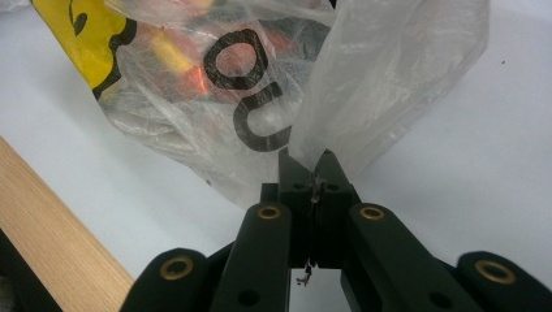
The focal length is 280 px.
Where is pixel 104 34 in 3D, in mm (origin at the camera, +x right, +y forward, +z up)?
(-100, 164, 71)

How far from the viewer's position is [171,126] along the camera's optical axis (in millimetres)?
161

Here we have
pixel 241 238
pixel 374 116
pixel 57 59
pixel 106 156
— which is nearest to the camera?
pixel 241 238

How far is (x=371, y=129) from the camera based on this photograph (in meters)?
0.14

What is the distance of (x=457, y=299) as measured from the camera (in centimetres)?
4.6

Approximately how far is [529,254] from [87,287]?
20.6 cm

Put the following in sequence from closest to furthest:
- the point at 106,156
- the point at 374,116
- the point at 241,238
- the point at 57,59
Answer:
the point at 241,238
the point at 374,116
the point at 106,156
the point at 57,59

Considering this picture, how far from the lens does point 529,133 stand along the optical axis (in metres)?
0.15

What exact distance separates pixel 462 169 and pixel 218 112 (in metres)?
0.13

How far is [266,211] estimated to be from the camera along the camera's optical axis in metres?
0.08

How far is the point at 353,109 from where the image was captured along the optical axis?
139 mm

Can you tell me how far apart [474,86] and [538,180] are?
0.06m

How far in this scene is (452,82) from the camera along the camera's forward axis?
6.36 inches

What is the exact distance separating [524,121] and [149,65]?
20.9cm

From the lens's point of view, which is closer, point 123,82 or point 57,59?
point 123,82

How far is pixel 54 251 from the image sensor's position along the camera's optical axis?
0.15 meters

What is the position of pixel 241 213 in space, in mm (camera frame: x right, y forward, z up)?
(-17, 141, -29)

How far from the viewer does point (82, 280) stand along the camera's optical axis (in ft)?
0.47

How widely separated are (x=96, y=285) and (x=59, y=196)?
0.212 feet

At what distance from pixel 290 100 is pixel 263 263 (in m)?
0.12

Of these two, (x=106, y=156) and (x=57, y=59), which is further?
(x=57, y=59)

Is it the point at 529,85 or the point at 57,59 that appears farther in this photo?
the point at 57,59

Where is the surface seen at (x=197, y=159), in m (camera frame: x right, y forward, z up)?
(-0.043, 0.154, -0.002)
